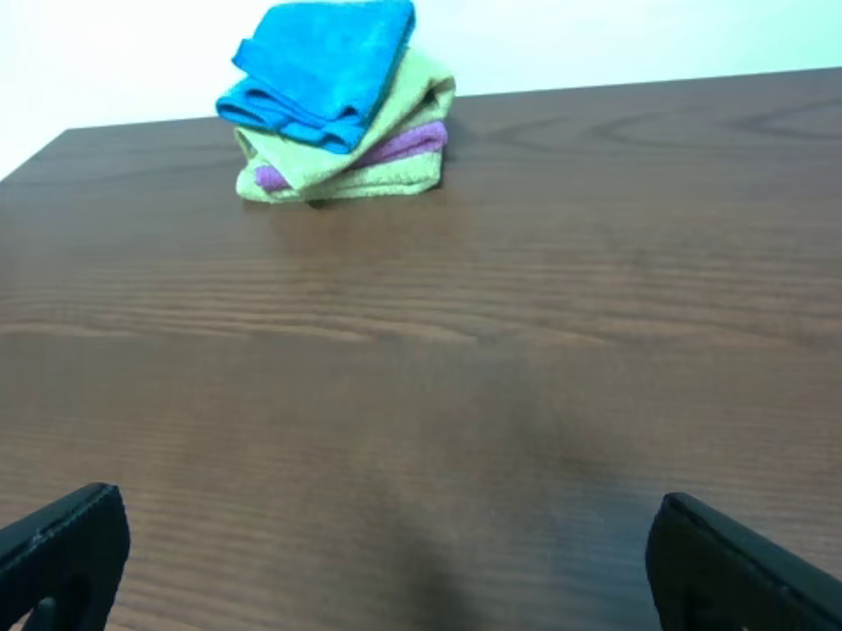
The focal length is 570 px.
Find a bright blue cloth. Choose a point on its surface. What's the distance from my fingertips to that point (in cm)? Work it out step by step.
Where the fingertips would meet: at (378, 518), depth ≈ 9.5 cm
Bright blue cloth: at (318, 58), depth ≈ 42.9 cm
Ahead = object depth − fingertip depth = 42.9 − 9.5 = 33.4 cm
Right of the fingertips ≈ -4.9 cm
Down from the fingertips ≈ -22.9 cm
Total distance = √(ahead² + right² + down²) = √(33.4² + (-4.9)² + (-22.9)²) = 40.8 cm
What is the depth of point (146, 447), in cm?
30.2
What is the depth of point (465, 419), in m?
0.284
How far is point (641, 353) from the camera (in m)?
0.297
